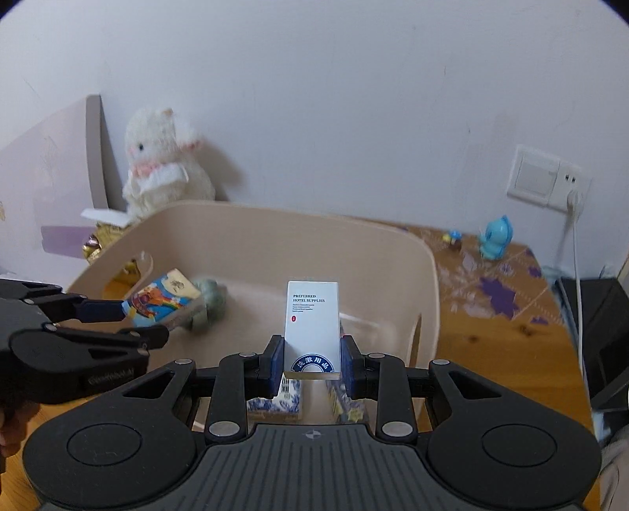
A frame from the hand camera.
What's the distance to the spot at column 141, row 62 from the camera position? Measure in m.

0.362 m, roughly.

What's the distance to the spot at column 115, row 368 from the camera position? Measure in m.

0.126 m, roughly.

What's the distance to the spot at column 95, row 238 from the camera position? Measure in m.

0.368 m, roughly.

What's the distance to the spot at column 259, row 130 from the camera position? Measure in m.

0.433 m, roughly.

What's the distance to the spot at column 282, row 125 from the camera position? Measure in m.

0.422 m, roughly.

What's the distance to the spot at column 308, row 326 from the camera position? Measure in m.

0.148 m, roughly.

